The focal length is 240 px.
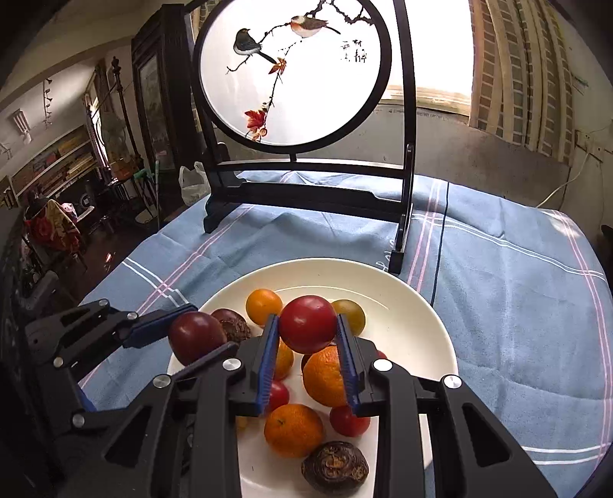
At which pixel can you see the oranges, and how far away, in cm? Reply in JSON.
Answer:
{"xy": [293, 429], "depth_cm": 12.8}

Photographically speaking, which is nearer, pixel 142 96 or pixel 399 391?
pixel 399 391

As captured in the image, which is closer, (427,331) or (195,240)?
(427,331)

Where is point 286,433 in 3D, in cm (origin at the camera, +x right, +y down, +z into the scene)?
(-1.5, 11.6, 12.7)

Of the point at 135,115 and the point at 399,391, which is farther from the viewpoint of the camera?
the point at 135,115

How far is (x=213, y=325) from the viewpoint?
0.133 metres

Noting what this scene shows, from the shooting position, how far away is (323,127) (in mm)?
281

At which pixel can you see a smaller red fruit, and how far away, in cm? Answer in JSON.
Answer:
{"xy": [308, 324], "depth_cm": 11.1}

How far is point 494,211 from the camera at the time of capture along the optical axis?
34.8cm

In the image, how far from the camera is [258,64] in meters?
0.239

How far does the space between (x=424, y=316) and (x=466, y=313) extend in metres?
0.074

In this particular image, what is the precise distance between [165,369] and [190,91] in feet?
5.030

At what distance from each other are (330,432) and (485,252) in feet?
1.039

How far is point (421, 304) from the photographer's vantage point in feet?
0.660

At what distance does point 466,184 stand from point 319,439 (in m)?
1.012

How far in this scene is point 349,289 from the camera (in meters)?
0.250

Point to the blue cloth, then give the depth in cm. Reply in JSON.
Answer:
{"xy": [498, 291], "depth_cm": 22.7}

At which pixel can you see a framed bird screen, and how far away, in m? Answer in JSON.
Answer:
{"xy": [295, 73], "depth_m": 0.238}

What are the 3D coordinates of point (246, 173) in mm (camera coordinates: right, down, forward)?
(-166, -236, 591)

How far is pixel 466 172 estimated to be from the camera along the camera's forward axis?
29.42 inches

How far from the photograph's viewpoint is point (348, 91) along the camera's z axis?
9.32 inches
